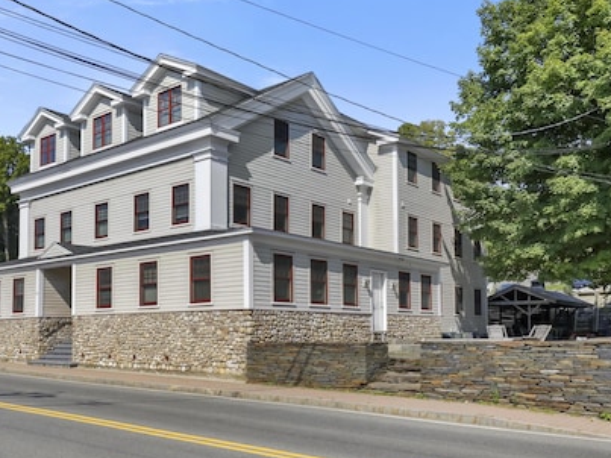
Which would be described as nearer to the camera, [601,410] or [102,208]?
[601,410]

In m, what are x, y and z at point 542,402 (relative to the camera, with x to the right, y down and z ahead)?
(4.94, 3.63, 15.39)

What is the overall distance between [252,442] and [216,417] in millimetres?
3157

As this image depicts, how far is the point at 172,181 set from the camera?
26.6 metres

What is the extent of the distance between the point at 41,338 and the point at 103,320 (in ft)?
16.2

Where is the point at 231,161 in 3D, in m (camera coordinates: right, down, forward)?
(-2.74, -2.48, 26.12)

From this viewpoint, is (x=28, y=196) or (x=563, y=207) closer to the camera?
(x=563, y=207)

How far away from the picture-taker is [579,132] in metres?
24.9

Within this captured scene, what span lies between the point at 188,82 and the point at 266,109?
3153 millimetres

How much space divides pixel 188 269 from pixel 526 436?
557 inches

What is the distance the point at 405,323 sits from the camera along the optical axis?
103ft

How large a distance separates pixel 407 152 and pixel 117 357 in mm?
16613

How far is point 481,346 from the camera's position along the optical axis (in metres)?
16.9

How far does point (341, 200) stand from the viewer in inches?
1250

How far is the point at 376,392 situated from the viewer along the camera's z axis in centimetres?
1813

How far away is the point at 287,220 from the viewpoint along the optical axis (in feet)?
93.5

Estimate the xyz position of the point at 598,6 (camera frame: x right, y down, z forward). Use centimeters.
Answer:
(890, -677, 2184)

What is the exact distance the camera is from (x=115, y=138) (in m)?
29.5

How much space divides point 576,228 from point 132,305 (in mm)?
15421

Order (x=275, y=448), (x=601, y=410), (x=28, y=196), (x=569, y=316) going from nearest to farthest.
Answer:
(x=275, y=448) → (x=601, y=410) → (x=28, y=196) → (x=569, y=316)

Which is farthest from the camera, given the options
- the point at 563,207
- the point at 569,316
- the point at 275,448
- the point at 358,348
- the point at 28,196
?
the point at 569,316

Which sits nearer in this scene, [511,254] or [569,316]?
[511,254]

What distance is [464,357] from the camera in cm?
1696
